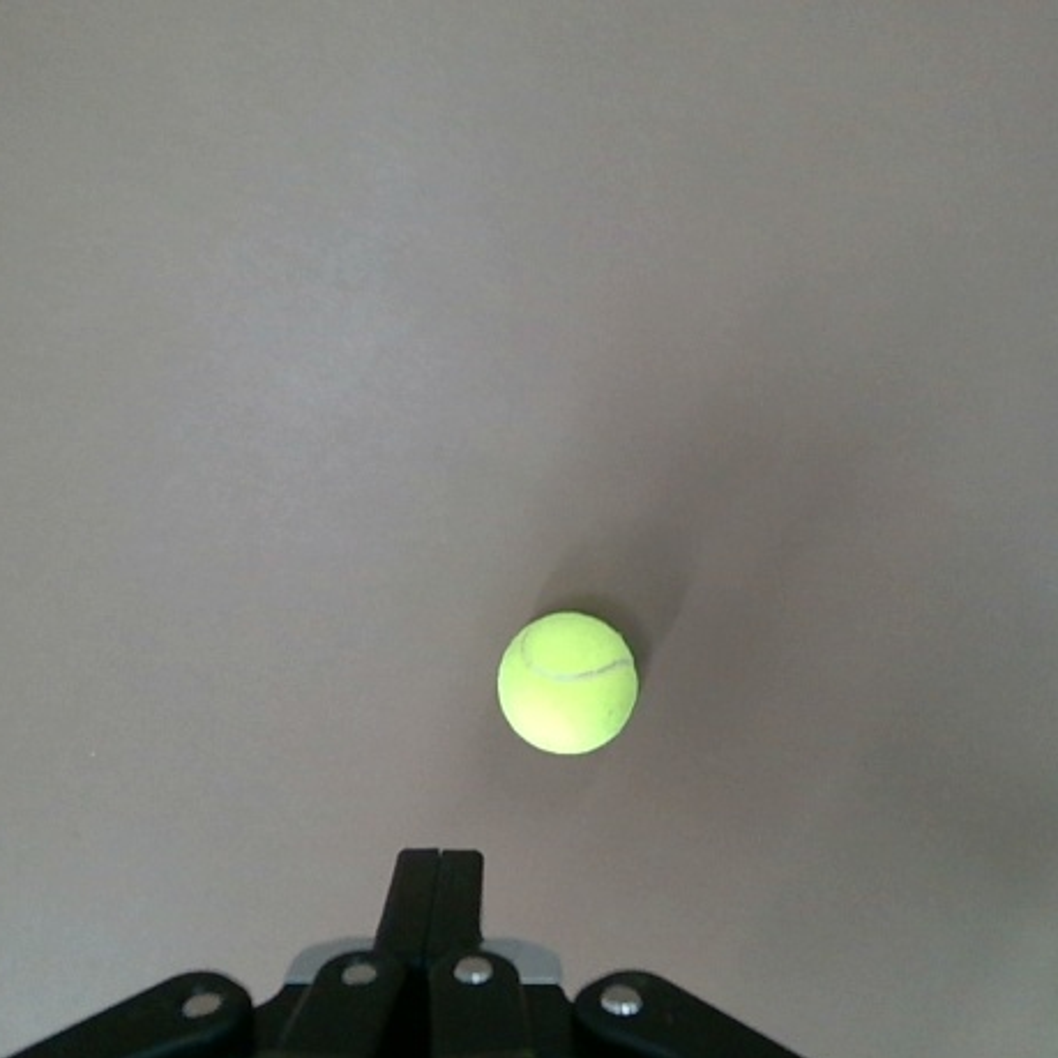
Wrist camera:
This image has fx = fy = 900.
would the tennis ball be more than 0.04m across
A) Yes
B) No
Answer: A
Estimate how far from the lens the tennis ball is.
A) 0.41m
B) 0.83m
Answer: A
